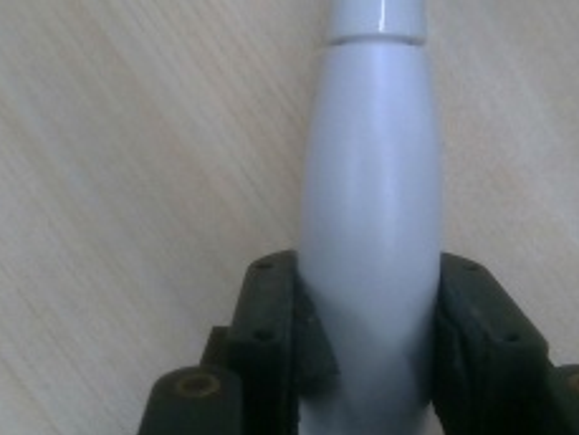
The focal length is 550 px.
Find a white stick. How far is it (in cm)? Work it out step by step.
Pixel: (372, 183)
Opposite edges: (299, 257), (438, 258)
Span in pixels = √((438 − 299)² + (258 − 257)²) = 139 px
Real span ≈ 2.2 cm
Distance = focal length × real span / span in pixels = 550 × 2.2 / 139 = 8.7 cm
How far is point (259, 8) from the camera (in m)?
0.114
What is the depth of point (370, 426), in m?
0.090
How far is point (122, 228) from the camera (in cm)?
12.0
